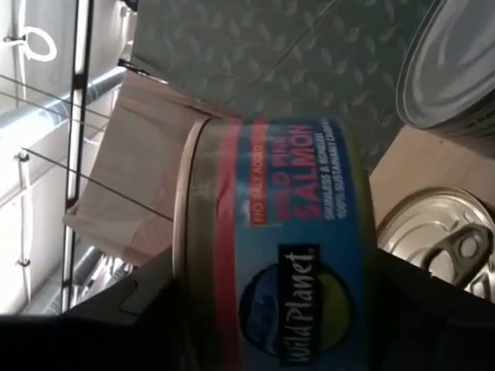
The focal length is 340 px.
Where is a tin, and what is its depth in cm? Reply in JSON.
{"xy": [274, 238], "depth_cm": 7.4}
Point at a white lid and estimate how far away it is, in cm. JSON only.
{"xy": [483, 35], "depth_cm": 11.0}
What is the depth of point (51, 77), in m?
2.89
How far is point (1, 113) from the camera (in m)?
2.57
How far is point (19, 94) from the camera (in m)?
2.69
